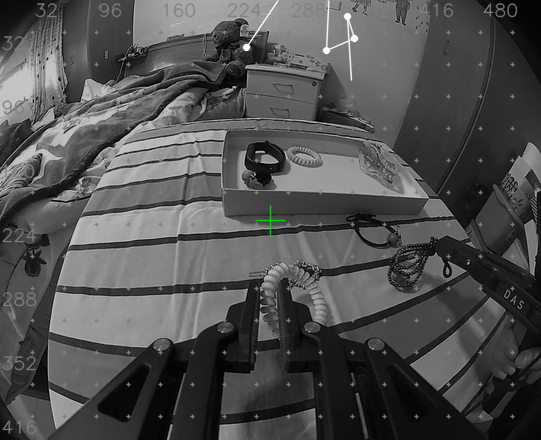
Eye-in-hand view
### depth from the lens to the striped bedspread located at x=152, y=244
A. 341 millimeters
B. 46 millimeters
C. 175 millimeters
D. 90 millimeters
C. 175 millimeters

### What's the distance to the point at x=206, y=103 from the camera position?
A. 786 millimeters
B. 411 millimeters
A. 786 millimeters

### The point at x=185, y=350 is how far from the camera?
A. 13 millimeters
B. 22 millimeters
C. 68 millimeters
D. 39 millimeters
C. 68 millimeters

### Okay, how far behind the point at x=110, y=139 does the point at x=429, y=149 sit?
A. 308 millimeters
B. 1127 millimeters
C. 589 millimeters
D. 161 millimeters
A. 308 millimeters

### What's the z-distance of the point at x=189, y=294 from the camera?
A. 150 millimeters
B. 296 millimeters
A. 150 millimeters

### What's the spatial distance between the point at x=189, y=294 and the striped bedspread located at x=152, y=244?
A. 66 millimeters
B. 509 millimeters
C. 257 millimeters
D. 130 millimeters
A. 66 millimeters

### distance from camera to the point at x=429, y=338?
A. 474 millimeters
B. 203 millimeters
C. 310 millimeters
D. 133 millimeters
D. 133 millimeters

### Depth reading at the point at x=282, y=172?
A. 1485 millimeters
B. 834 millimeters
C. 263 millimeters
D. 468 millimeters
C. 263 millimeters

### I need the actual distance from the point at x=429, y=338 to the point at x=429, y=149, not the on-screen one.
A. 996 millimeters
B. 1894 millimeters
A. 996 millimeters

